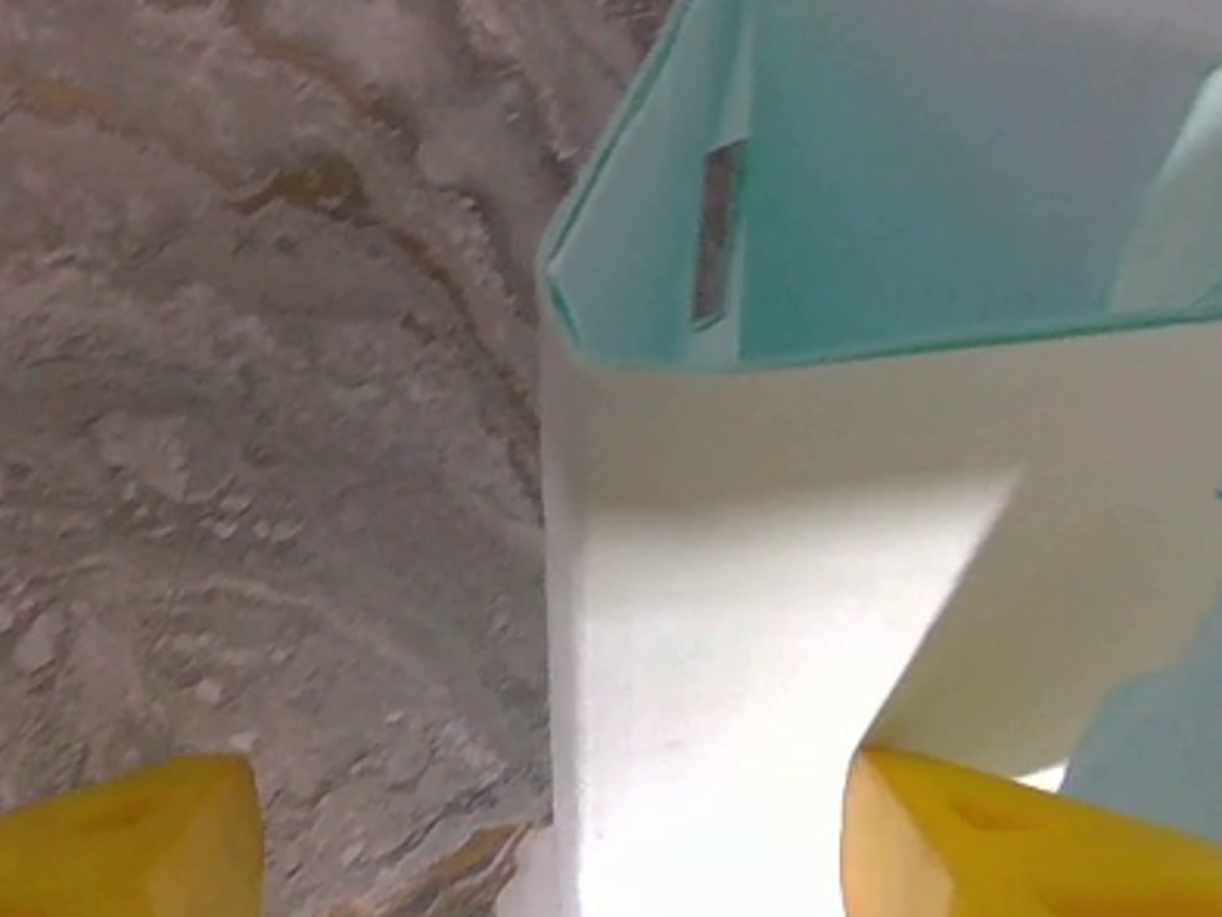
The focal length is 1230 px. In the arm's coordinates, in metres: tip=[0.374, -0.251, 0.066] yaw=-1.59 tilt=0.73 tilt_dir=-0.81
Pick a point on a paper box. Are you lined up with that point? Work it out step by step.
Paper box: at (766, 741)
Spot straight below the gripper: (314, 705)
Gap right in the picture ~ 0.011 m
Gap up in the picture ~ 0.007 m (as if seen from straight overhead; perspective puts the point's pixel below the landing spot)
Picture right, in the arm's axes = (cos(yaw), sin(yaw)) = (cos(-1.59), sin(-1.59)) = (-0.019, -1.000)
Picture up, in the arm's axes = (-sin(yaw), cos(yaw)) = (1.000, -0.019)
Move = gap right * picture right + gap up * picture up = 0.011 * (-0.019, -1.000) + 0.007 * (1.000, -0.019) = (0.007, -0.011) m
Target = tip + move = (0.374, -0.251) + (0.007, -0.011) = (0.381, -0.262) m
Distance to move = sqrt(0.007**2 + (-0.011)**2) = 0.013 m
Lined up (within 0.02 m)? 0.013 < 0.02, so yes
